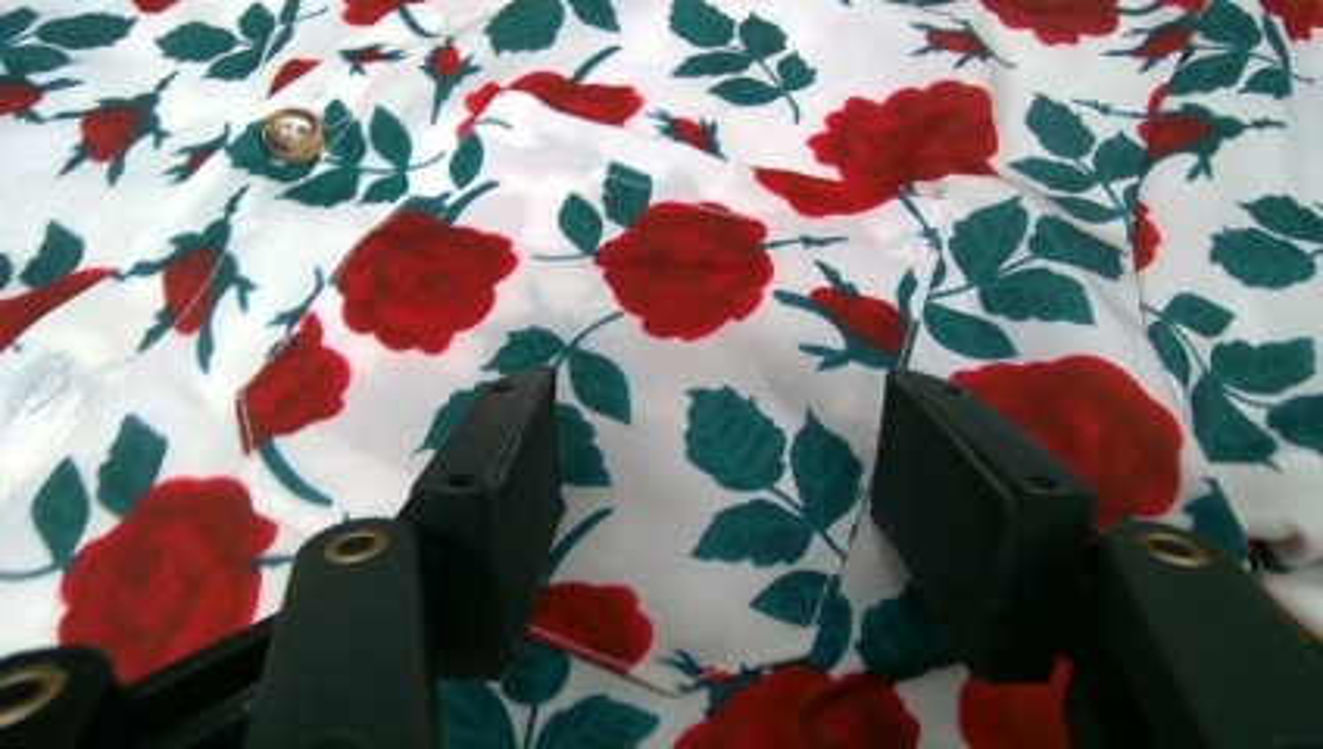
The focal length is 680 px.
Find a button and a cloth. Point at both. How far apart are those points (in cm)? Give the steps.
Button: at (291, 132), depth ~ 14.4 cm
Cloth: at (719, 204), depth ~ 13.7 cm
Difference in the image plane ~ 9.2 cm
Depth difference = 14.4 - 13.7 = 0.7 cm
Distance = sqrt(difference in the image plane**2 + depth difference**2) = sqrt(9.2**2 + 0.7**2) = 9.2 cm
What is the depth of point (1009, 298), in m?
0.12
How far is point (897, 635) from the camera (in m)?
0.09
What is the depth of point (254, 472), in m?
0.11
